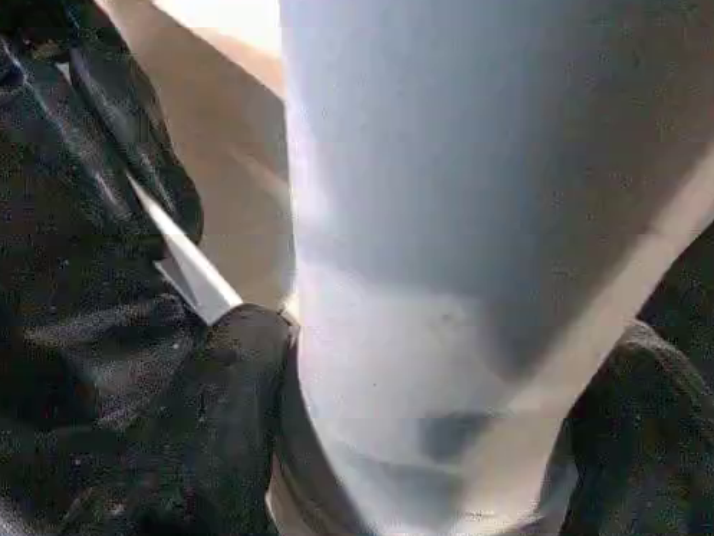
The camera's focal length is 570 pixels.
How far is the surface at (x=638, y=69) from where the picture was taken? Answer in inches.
1.5
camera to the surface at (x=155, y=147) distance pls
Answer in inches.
6.7
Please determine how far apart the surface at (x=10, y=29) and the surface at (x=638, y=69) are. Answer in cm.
17.6
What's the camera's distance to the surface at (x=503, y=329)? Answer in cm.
5.6
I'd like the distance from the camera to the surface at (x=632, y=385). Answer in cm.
7.6
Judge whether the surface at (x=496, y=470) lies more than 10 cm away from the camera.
no
